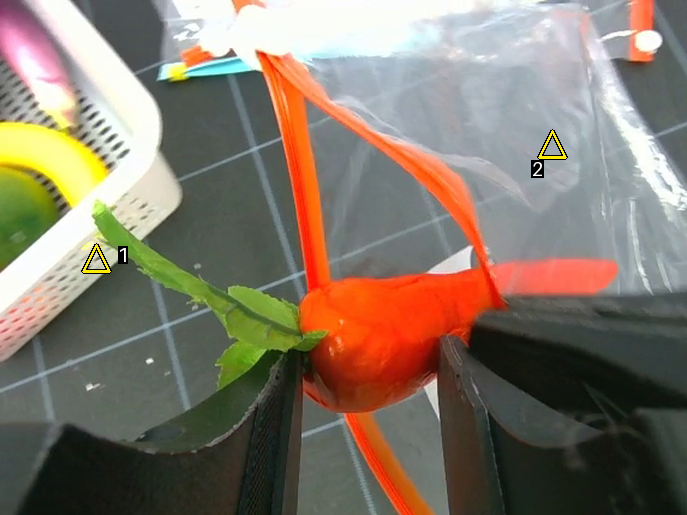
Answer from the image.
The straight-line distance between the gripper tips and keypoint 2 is 25.5 centimetres.
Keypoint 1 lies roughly 26.8 centimetres from the fingertips.
